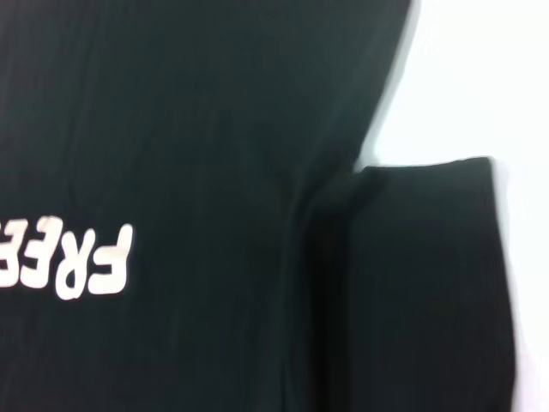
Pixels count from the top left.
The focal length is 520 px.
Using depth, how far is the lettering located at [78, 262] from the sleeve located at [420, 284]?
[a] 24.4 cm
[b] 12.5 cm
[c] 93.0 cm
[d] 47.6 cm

[a]

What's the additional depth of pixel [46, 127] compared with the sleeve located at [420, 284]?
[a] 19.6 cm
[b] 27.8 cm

[a]

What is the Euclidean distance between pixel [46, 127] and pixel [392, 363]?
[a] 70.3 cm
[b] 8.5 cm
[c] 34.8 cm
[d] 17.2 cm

[c]

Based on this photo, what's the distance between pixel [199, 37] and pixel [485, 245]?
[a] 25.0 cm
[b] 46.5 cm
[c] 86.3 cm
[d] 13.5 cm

[a]

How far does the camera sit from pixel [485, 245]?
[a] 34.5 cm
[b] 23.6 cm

[b]

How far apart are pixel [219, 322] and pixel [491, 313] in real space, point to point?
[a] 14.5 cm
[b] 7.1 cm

[a]

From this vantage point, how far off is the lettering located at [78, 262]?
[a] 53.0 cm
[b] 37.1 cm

[b]

